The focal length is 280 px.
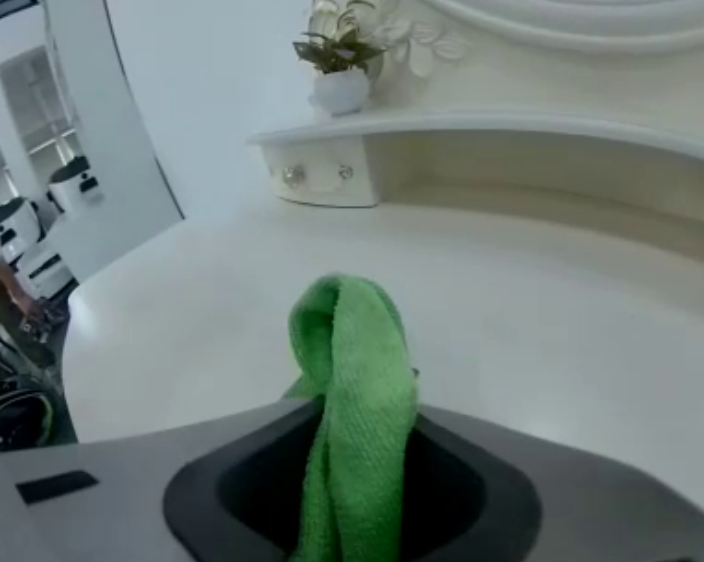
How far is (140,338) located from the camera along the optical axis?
192 millimetres

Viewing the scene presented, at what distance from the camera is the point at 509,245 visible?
0.188 meters

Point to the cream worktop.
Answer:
[638,336]

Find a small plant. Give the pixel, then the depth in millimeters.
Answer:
[340,67], 248 millimeters

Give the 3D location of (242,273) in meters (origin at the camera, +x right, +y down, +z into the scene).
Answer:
(-0.096, -0.006, 0.234)

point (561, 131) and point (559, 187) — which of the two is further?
point (559, 187)

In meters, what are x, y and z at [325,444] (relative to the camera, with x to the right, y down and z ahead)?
(-0.009, 0.056, 0.089)

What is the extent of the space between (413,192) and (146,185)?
138.9 centimetres

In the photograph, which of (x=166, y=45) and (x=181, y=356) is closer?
(x=181, y=356)

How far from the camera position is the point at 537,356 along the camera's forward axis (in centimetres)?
11.9

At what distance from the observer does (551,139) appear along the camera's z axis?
0.716 ft

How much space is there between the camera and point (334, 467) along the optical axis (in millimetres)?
81

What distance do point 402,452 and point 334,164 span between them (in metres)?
0.255

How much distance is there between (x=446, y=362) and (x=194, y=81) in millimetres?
871

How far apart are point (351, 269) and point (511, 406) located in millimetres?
137

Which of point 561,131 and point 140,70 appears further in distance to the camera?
point 140,70

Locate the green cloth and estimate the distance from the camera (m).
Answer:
(356, 391), 0.086 m

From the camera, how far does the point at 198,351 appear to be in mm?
170

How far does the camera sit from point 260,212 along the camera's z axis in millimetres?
343

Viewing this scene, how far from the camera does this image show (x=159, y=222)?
1243mm
